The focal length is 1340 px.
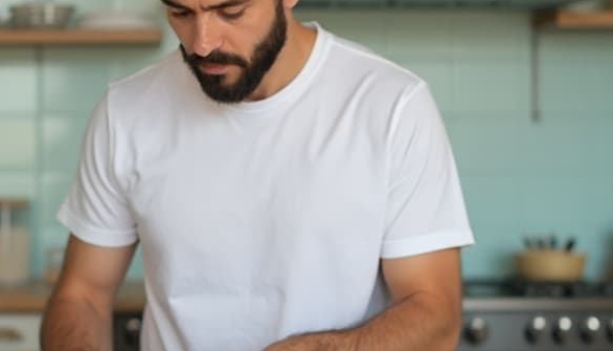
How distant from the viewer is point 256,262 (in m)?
2.25

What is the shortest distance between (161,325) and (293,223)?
0.31 metres

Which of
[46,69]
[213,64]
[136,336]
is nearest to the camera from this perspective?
[213,64]

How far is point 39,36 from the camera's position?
12.9 ft

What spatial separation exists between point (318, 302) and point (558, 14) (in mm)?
2142

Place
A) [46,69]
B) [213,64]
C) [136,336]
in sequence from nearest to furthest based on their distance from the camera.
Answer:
[213,64], [136,336], [46,69]

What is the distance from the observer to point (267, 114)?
2.27m

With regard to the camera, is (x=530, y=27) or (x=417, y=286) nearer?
(x=417, y=286)

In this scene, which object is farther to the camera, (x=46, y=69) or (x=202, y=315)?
(x=46, y=69)

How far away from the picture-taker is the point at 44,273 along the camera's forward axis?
13.7 ft

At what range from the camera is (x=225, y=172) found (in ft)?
7.43

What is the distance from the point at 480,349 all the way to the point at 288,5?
1.76 meters

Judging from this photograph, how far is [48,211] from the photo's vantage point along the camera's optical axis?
14.0ft

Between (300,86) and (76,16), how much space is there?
81.2 inches

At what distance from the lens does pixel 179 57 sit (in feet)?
7.96

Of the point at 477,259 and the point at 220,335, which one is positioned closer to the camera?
the point at 220,335

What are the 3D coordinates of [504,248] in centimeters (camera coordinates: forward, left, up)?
(437, -63, -24)

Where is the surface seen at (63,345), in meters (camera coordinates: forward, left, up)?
(2.23, 0.41, -0.29)

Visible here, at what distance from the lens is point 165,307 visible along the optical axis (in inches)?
91.0

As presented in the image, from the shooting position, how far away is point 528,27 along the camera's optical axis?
4.38 metres

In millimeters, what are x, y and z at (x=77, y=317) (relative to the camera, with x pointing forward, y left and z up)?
(2291, 395, -246)

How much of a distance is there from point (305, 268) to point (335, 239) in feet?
0.23

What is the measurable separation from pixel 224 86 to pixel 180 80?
10.8 inches
